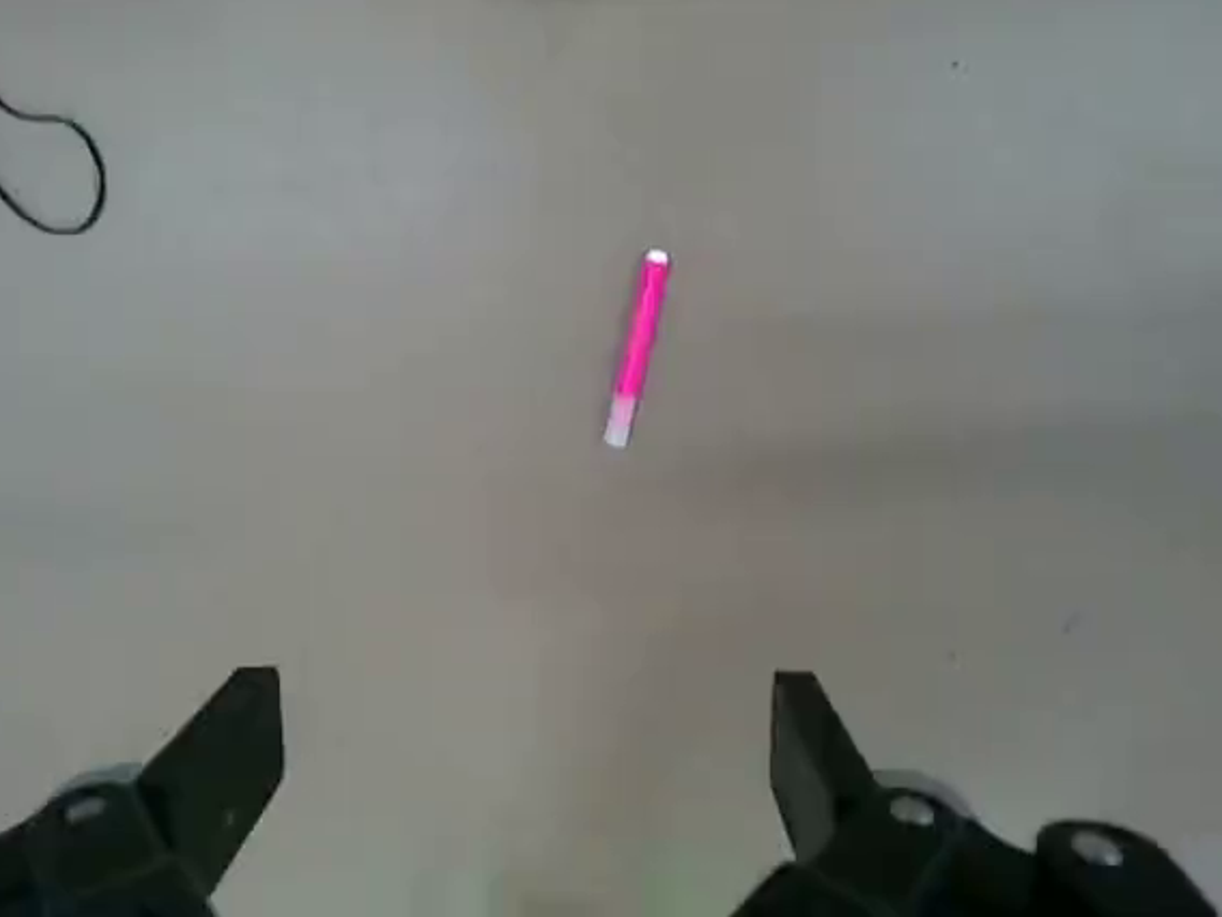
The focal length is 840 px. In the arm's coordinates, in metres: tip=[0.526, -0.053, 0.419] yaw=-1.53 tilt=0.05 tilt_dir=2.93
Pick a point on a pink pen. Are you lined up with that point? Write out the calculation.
Pink pen: pixel (655, 270)
Going straight down, the gripper lands at: (581, 381)
Gap right in the picture ~ 0.049 m
Gap up in the picture ~ 0.074 m
Picture right, in the arm's axes = (cos(yaw), sin(yaw)) = (cos(-1.53), sin(-1.53)) = (0.041, -0.999)
Picture up, in the arm's axes = (-sin(yaw), cos(yaw)) = (0.999, 0.041)
Move = gap right * picture right + gap up * picture up = 0.049 * (0.041, -0.999) + 0.074 * (0.999, 0.041) = (0.076, -0.046) m
New position = tip + move = (0.526, -0.053) + (0.076, -0.046) = (0.602, -0.099) m
Distance to move = sqrt(0.076**2 + (-0.046)**2) = 0.089 m
Lined up (within 0.02 m)? 0.089 >= 0.02, so no
